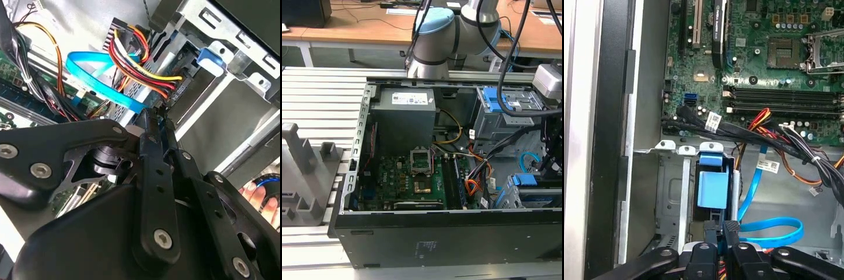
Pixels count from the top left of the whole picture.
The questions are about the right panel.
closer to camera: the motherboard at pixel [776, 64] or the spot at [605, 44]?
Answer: the spot at [605, 44]
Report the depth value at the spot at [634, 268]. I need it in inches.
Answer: 3.7 inches
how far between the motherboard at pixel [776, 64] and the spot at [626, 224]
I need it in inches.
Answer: 10.3 inches
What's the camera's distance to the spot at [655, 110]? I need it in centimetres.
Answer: 28.4 centimetres
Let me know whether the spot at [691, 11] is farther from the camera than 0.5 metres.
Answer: nope
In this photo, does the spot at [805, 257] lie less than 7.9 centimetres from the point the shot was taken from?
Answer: nope
